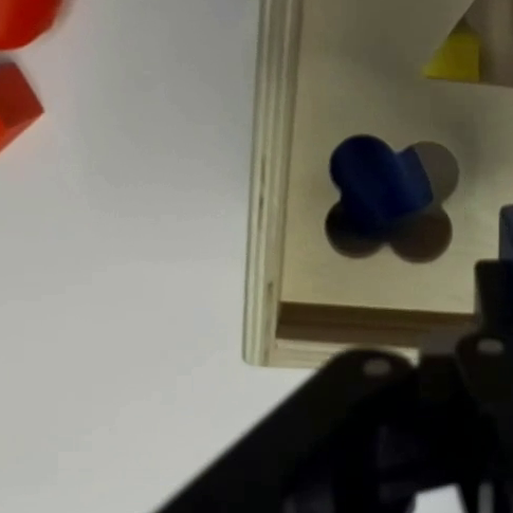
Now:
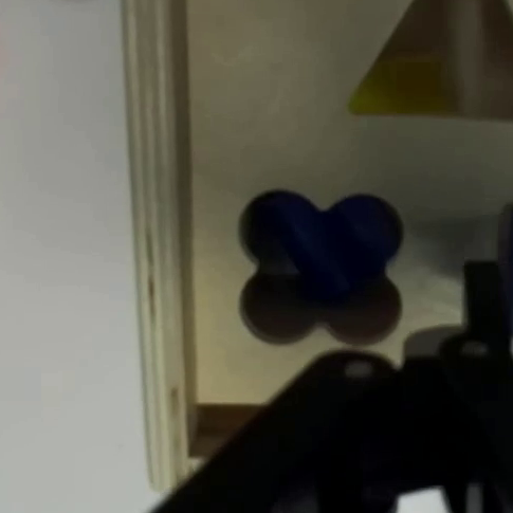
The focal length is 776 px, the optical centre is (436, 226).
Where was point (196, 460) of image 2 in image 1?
[279, 342]
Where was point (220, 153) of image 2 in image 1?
[313, 103]
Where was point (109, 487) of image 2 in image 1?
[152, 385]
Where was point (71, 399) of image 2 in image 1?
[124, 307]
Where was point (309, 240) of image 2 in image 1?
[377, 175]
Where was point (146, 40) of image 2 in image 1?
[271, 12]
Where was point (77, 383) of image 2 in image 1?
[131, 293]
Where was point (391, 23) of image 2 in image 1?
[455, 9]
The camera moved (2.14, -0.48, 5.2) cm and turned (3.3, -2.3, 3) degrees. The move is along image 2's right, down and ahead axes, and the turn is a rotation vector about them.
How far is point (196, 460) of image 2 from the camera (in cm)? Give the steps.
Same point in image 1: (279, 342)
Lens distortion: small
With the camera's turn undone = (279, 342) rotated by (-3.3, 2.3, -3) degrees = (317, 394)
Shift in x = 317 − 196 = 121 px
Pixels from centre = 317 − 436 = -119 px
Depth = (focal length × move right − pixels from centre × move ahead) / shift = (776 × 2.14 − (-119) × 5.2) / 121 = (1660.64 − (-618.8)) / 121 = 2279.44 / 121 = 18.8 cm
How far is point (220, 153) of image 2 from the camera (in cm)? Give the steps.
Same point in image 1: (313, 103)
Lens distortion: small
With the camera's turn undone = (313, 103) rotated by (-3.3, 2.3, -3) degrees = (340, 155)
Shift in x = 340 − 220 = 120 px
Pixels from centre = 340 − 436 = -96 px
Depth = (focal length × move right − pixels from centre × move ahead) / shift = (776 × 2.14 − (-96) × 5.2) / 120 = (1660.64 − (-499.2)) / 120 = 2159.84 / 120 = 18.0 cm
